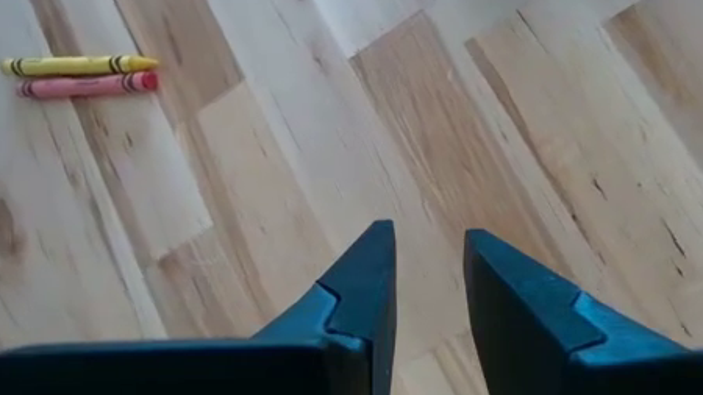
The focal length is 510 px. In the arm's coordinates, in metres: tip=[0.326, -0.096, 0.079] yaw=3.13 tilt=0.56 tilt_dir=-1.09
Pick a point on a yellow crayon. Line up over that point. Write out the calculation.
Yellow crayon: pixel (69, 64)
Spot straight below the gripper: (487, 237)
Gap right in the picture: about -0.198 m
Gap up in the picture: about 0.080 m
Picture right, in the arm's axes = (cos(yaw), sin(yaw)) = (cos(3.13), sin(3.13)) = (-1.000, 0.012)
Picture up, in the arm's axes = (-sin(yaw), cos(yaw)) = (-0.012, -1.000)
Move = gap right * picture right + gap up * picture up = -0.198 * (-1.000, 0.012) + 0.080 * (-0.012, -1.000) = (0.197, -0.082) m
Goal = tip + move = (0.326, -0.096) + (0.197, -0.082) = (0.523, -0.178) m
Length of the move = sqrt(0.197^2 + (-0.082)^2) = 0.213 m
Lined up already (within 0.02 m)? 0.213 >= 0.02, so no
